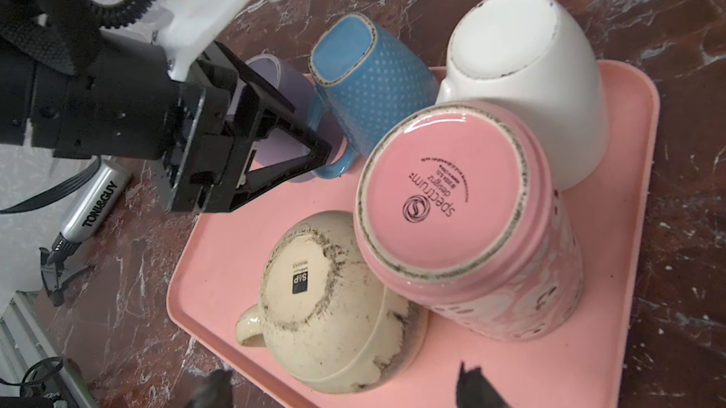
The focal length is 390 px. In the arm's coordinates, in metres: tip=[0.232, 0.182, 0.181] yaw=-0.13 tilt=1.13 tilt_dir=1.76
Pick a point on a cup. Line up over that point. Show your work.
Cup: at (520, 57)
Where the gripper would land: (507, 407)
Gap right in the picture ~ 0.061 m
Gap up in the picture ~ 0.128 m
Picture right, in the arm's axes = (cos(yaw), sin(yaw)) = (cos(-0.13), sin(-0.13)) = (0.992, -0.130)
Picture up, in the arm's axes = (-sin(yaw), cos(yaw)) = (0.130, 0.992)
Move = gap right * picture right + gap up * picture up = 0.061 * (0.992, -0.130) + 0.128 * (0.130, 0.992) = (0.077, 0.119) m
New position = tip + move = (0.232, 0.182) + (0.077, 0.119) = (0.309, 0.301) m
Length of the move = sqrt(0.077**2 + 0.119**2) = 0.142 m
Lined up already (within 0.02 m)? 0.142 >= 0.02, so no
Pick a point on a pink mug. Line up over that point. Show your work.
Pink mug: at (462, 226)
Where the gripper would land: (507, 407)
Gap right in the picture ~ 0.024 m, ignoring height (the point only appears left of the landing spot because of the viewpoint)
Gap up in the picture ~ 0.054 m
Picture right, in the arm's axes = (cos(yaw), sin(yaw)) = (cos(-0.13), sin(-0.13)) = (0.992, -0.130)
Picture up, in the arm's axes = (-sin(yaw), cos(yaw)) = (0.130, 0.992)
Move = gap right * picture right + gap up * picture up = 0.024 * (0.992, -0.130) + 0.054 * (0.130, 0.992) = (0.031, 0.050) m
New position = tip + move = (0.232, 0.182) + (0.031, 0.050) = (0.263, 0.232) m
Length of the move = sqrt(0.031**2 + 0.050**2) = 0.059 m
Lined up already (within 0.02 m)? 0.059 >= 0.02, so no
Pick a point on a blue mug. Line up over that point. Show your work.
Blue mug: at (374, 83)
Where the gripper would land: (507, 407)
Gap right in the picture ~ -0.022 m
Gap up in the picture ~ 0.168 m
Picture right, in the arm's axes = (cos(yaw), sin(yaw)) = (cos(-0.13), sin(-0.13)) = (0.992, -0.130)
Picture up, in the arm's axes = (-sin(yaw), cos(yaw)) = (0.130, 0.992)
Move = gap right * picture right + gap up * picture up = -0.022 * (0.992, -0.130) + 0.168 * (0.130, 0.992) = (0.000, 0.170) m
New position = tip + move = (0.232, 0.182) + (0.000, 0.170) = (0.232, 0.352) m
Length of the move = sqrt(0.000**2 + 0.170**2) = 0.170 m
Lined up already (within 0.02 m)? 0.170 >= 0.02, so no
